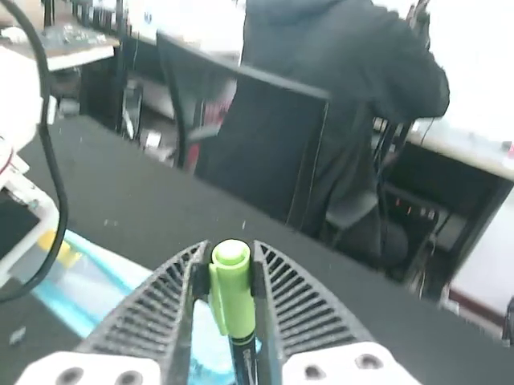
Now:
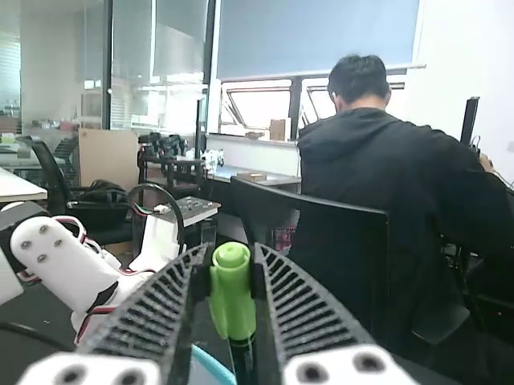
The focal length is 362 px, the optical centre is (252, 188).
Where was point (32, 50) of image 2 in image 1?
out of view
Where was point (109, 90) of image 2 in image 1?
out of view
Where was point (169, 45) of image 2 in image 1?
out of view
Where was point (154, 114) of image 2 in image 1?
out of view
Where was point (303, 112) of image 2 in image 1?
out of view
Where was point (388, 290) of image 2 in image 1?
[316, 177]
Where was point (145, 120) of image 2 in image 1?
out of view
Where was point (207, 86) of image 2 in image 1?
out of view
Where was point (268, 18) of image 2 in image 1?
out of view
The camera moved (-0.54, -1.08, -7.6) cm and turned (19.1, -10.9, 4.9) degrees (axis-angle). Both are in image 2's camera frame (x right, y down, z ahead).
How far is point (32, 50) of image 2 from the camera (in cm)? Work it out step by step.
In image 1: out of view, so can't triangulate
Depth: about 279.6 cm
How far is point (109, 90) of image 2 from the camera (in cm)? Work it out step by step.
In image 1: out of view, so can't triangulate
Depth: about 301.7 cm
